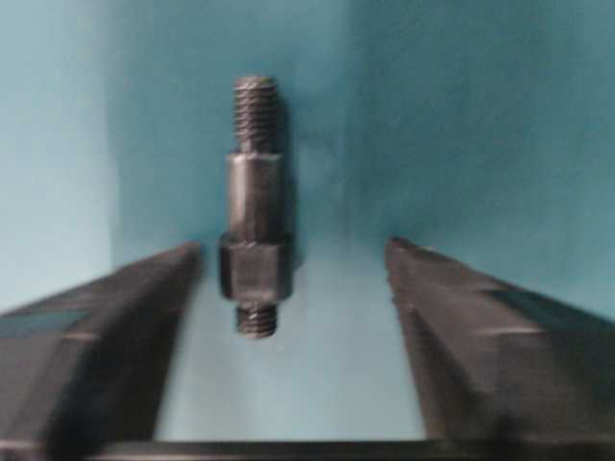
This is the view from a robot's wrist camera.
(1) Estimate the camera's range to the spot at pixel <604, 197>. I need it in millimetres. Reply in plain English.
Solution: In camera coordinates, the spot at pixel <604, 197> has a depth of 172 mm.
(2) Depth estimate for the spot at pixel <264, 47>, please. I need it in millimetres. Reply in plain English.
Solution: From the lens, the spot at pixel <264, 47> is about 156 mm away.
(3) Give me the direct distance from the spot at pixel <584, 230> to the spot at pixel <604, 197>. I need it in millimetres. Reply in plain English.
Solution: The distance from the spot at pixel <584, 230> to the spot at pixel <604, 197> is 10 mm.
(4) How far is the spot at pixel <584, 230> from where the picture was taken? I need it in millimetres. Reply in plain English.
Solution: The distance from the camera to the spot at pixel <584, 230> is 175 mm.
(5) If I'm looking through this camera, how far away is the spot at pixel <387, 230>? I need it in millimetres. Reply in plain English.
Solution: From the lens, the spot at pixel <387, 230> is about 173 mm away.
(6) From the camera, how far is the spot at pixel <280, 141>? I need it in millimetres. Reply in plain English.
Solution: The spot at pixel <280, 141> appears at a camera distance of 163 mm.
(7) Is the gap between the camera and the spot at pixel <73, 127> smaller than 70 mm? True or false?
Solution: false
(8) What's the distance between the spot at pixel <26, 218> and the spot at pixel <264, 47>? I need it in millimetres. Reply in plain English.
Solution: A string stretched from the spot at pixel <26, 218> to the spot at pixel <264, 47> would measure 78 mm.
